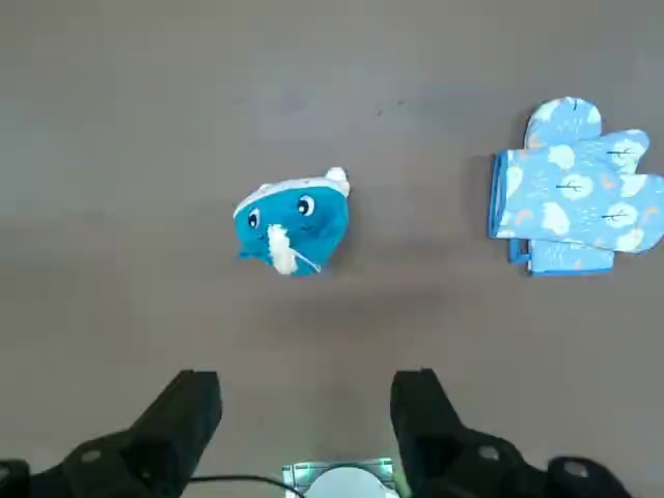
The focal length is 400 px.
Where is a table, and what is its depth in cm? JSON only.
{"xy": [125, 125], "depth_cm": 59.4}
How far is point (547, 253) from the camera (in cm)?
61.3
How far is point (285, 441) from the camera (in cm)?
70.9
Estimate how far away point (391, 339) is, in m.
0.664
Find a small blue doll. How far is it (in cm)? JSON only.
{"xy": [293, 224], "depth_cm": 43.7}
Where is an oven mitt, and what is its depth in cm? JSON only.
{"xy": [576, 187], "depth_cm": 56.8}
